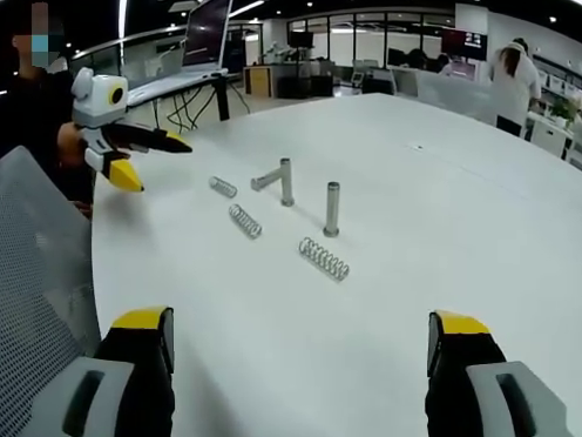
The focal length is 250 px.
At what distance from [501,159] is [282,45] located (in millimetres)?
6543

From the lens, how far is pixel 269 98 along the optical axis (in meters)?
4.643

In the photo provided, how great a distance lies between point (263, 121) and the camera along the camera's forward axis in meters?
0.628

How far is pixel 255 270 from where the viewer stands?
222 mm

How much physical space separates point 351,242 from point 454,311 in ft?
0.408

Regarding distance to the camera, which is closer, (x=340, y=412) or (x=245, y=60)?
(x=340, y=412)

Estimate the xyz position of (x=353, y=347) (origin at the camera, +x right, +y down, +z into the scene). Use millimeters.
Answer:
(44, 93, 158)

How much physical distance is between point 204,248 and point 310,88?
507.5cm

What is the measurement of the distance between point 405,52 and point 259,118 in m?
5.570

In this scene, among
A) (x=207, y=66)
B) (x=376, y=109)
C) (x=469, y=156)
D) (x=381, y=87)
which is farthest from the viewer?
(x=381, y=87)

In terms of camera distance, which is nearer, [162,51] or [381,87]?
[381,87]

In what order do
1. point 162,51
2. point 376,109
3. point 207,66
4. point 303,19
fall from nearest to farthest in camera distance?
1. point 207,66
2. point 376,109
3. point 162,51
4. point 303,19

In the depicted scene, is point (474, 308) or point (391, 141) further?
point (391, 141)

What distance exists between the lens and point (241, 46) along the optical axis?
5101 millimetres

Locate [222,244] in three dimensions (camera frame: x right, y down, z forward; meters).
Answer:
(-0.071, 0.028, 0.251)

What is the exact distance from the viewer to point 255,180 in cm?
34.7

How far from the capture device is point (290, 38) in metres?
3.895

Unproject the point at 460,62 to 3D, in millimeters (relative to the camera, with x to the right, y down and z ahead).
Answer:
(2125, -1914, 2100)

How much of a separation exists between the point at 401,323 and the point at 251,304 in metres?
0.121

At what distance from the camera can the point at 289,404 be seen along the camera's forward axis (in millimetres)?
126

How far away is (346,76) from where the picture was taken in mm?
4734

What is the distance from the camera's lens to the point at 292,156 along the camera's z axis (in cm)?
42.6

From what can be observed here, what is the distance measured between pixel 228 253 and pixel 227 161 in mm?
231
